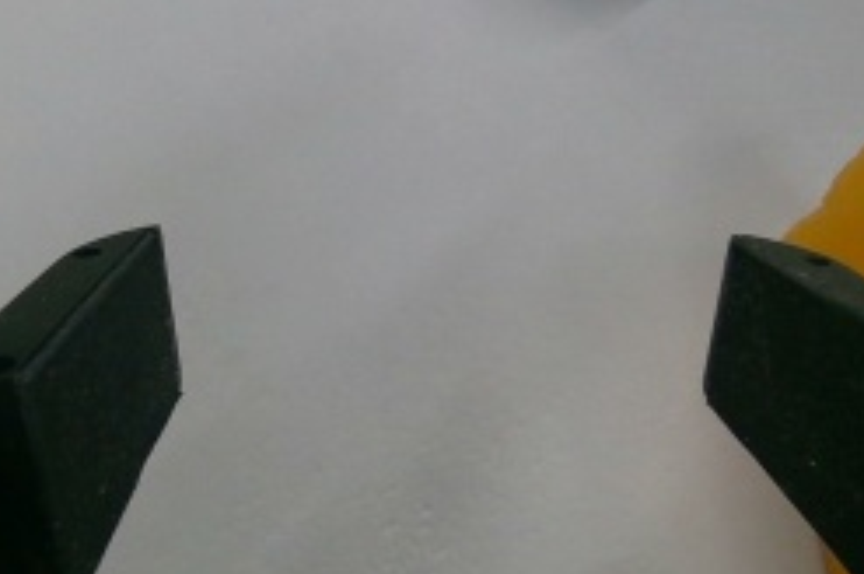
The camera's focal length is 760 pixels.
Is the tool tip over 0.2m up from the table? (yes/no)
No
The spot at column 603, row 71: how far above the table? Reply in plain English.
The spot at column 603, row 71 is 0.000m above the table.
